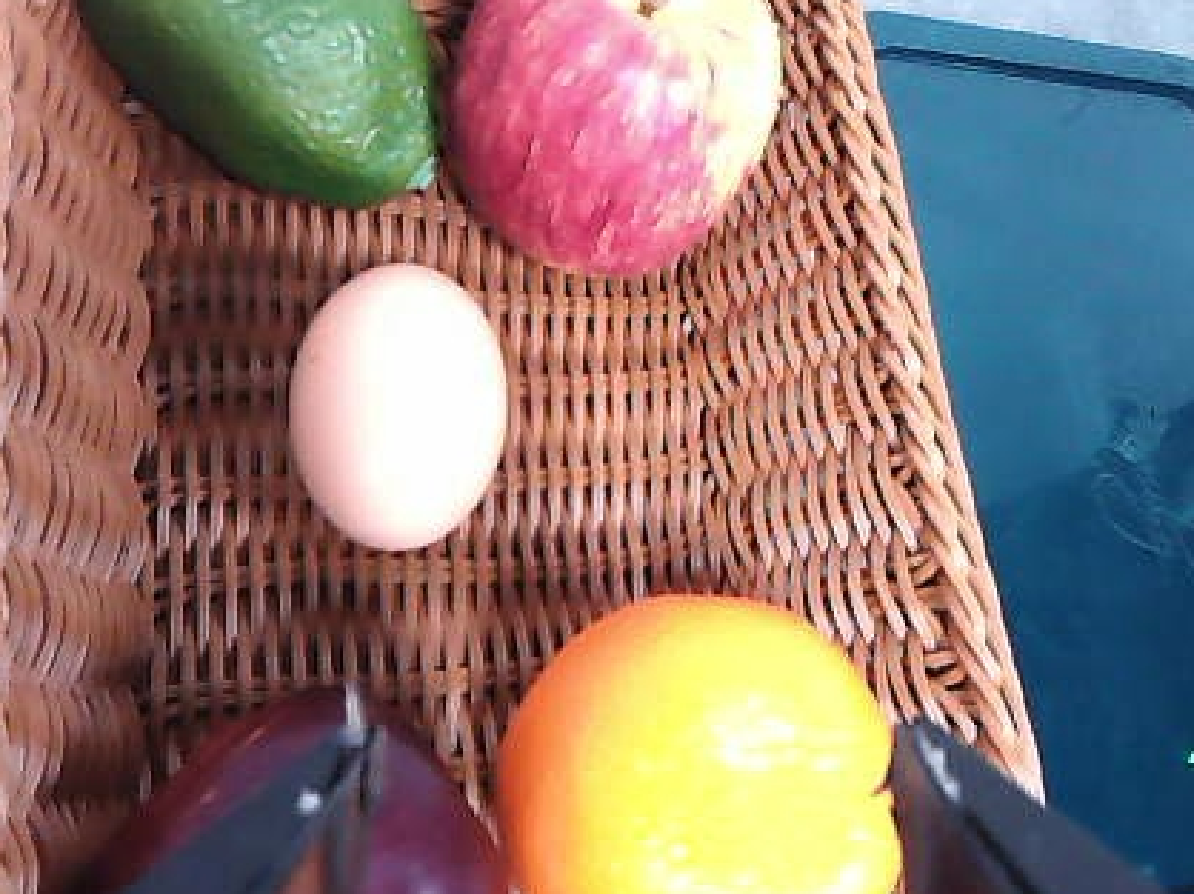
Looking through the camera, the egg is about 251mm away.
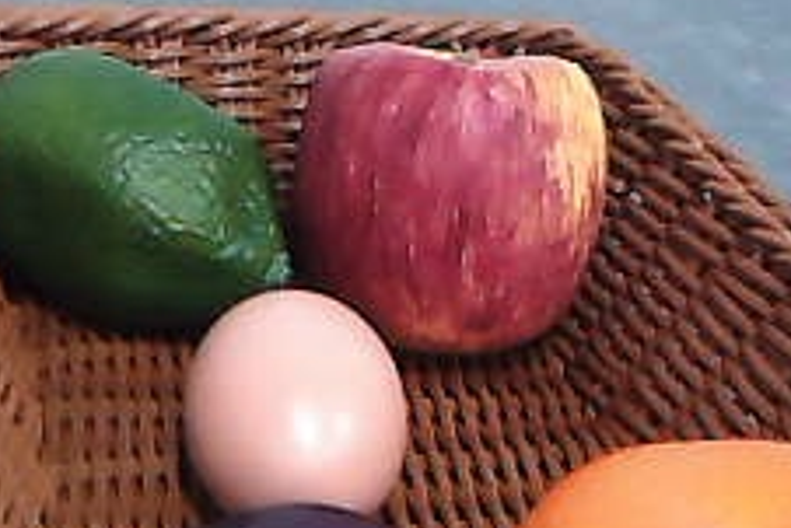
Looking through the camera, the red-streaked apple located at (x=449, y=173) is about 336mm away.
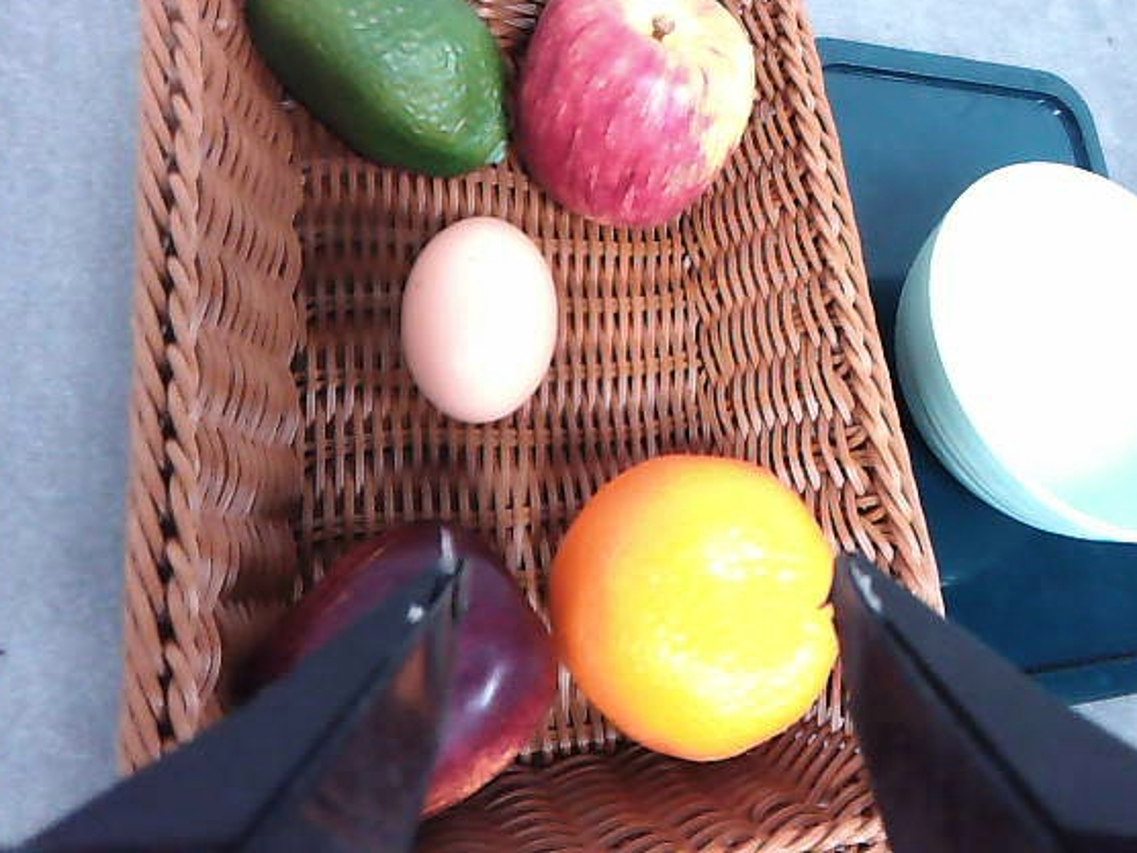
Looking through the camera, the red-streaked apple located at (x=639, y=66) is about 258mm away.
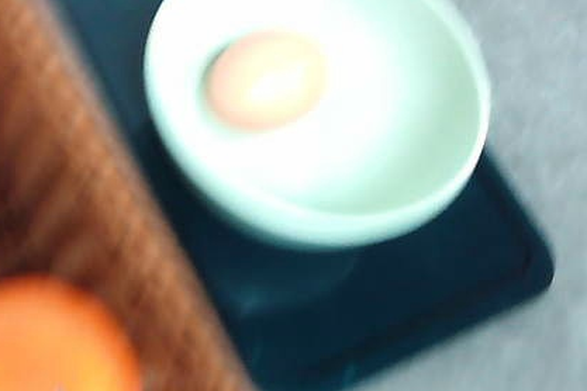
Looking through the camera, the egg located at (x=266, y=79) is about 288mm away.
